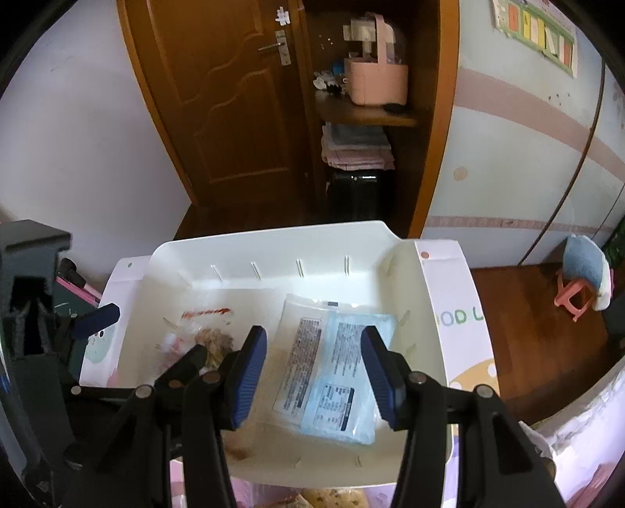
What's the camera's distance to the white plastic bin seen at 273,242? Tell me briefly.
The white plastic bin seen at 273,242 sits about 26.7 cm away.
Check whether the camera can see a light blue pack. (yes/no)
yes
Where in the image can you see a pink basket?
377,78
